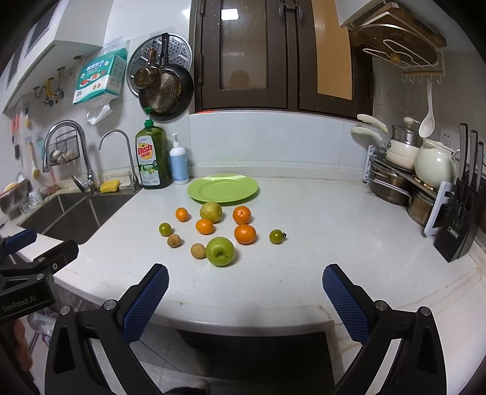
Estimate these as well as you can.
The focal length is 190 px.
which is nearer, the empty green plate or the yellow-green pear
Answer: yellow-green pear
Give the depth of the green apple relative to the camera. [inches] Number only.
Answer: 11.8
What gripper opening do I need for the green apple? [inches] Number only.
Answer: 2.0
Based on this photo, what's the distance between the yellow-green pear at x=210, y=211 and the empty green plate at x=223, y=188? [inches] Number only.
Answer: 8.1
